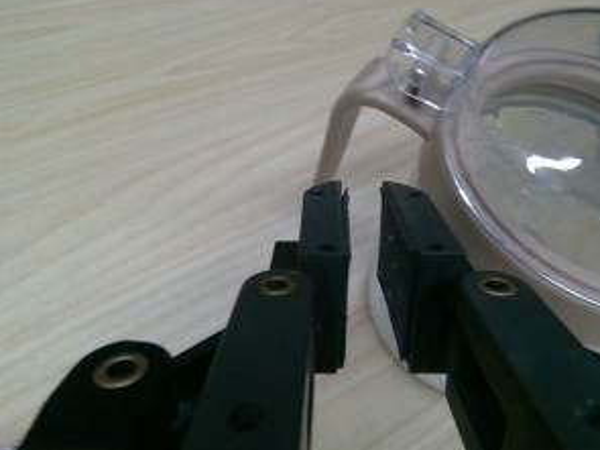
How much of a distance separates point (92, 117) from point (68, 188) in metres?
0.042

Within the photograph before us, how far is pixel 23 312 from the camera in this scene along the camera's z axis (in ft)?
0.546

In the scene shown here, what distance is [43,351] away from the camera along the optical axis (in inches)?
6.30

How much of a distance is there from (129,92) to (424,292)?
198 millimetres

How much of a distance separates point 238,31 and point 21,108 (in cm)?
11.9

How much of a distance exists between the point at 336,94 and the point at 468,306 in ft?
0.607

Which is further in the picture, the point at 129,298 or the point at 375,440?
the point at 129,298

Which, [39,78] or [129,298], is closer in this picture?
[129,298]

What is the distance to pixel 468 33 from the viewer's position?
27.1 cm

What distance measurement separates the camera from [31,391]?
0.153 meters

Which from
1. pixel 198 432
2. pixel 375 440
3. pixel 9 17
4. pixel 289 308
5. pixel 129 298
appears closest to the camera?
pixel 198 432

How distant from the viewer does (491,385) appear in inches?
2.43

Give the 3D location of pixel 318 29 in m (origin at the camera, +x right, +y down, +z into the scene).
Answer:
(0.011, -0.118, 0.262)

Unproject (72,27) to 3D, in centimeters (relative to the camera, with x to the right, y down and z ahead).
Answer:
(-12.5, -10.9, 24.8)

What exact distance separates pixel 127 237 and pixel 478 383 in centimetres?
15.2

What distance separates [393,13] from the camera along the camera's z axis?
0.910 ft

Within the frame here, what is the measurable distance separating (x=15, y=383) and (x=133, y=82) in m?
0.147

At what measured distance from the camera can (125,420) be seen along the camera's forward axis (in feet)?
0.177

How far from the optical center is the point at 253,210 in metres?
0.194

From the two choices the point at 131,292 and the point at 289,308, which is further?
the point at 131,292

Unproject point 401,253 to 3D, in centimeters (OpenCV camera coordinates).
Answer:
(2.0, 0.6, 8.6)

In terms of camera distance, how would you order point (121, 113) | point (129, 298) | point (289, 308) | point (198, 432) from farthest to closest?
point (121, 113) > point (129, 298) > point (289, 308) > point (198, 432)

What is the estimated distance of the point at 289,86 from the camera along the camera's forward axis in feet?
0.773
